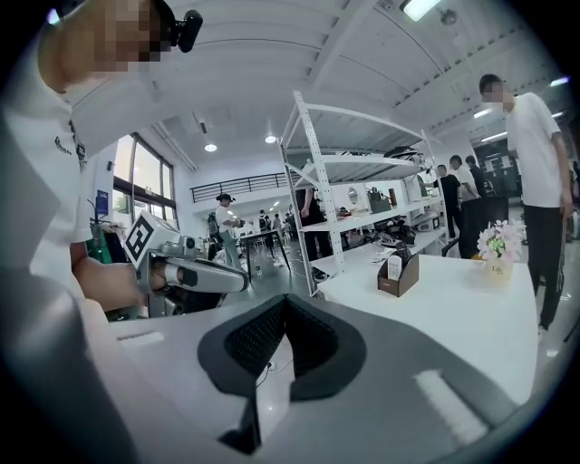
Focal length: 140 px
- From where this photo was taken, how far away is pixel column 206, row 135? Answer in m.
= 3.98
- What's the camera's distance to pixel column 391, row 165? Answer in m.
= 1.12
- Between pixel column 372, row 131 and pixel column 228, row 146, which is nearer the lens?
= pixel column 372, row 131
- Estimate how far from the lens pixel column 179, row 172 is. Answer in m.
= 4.89
